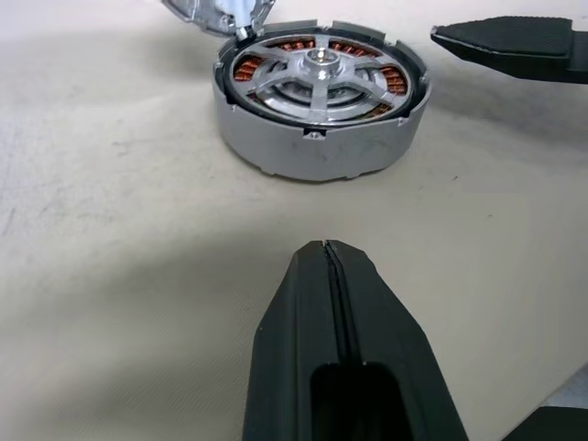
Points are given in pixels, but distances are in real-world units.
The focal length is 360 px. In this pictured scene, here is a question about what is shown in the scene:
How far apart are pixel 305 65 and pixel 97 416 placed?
0.487 feet

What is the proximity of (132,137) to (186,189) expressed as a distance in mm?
44

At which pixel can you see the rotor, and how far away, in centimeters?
(317,73), 15.7 centimeters

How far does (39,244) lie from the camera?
12.5 cm

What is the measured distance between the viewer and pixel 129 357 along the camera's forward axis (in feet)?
0.337

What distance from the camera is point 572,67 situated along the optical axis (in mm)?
145

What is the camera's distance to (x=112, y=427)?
9.2 centimetres

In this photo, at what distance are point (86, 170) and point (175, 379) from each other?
0.320ft

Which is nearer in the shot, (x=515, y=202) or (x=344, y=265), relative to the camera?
(x=344, y=265)

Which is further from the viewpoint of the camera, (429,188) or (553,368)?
(429,188)

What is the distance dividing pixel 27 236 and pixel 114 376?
0.065 metres

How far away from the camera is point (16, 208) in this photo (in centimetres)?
13.5

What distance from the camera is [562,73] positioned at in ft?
0.484

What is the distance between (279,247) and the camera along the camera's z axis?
0.129 m

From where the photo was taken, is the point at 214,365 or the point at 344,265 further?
the point at 214,365

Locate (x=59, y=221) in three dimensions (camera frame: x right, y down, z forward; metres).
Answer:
(-0.086, 0.000, 0.132)

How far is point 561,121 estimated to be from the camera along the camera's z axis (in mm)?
184

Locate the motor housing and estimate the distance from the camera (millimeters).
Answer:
[317,114], 142 millimeters

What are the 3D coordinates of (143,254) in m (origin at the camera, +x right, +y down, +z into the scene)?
(-0.052, 0.011, 0.125)
